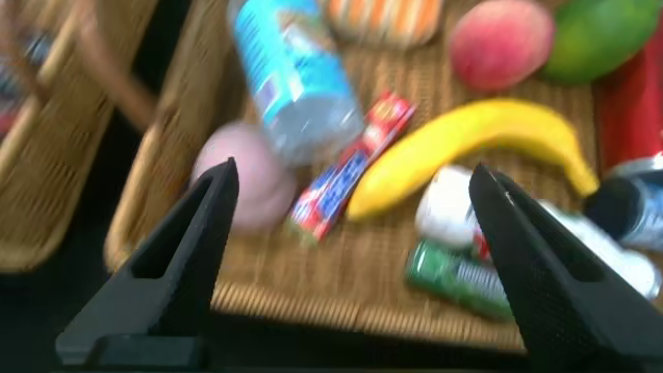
Question: Which sits further from the lens, the spot at pixel column 248, row 89 or the spot at pixel column 266, row 228?
Answer: spot at pixel column 248, row 89

Question: From the spot at pixel column 571, row 173, how far is the banana @ column 456, row 132? In cm, please. Just the number.
Answer: 9.1

Question: In terms of depth, which comes first from the camera: the banana @ column 456, row 132 or the spot at pixel column 567, row 222?
Answer: spot at pixel column 567, row 222

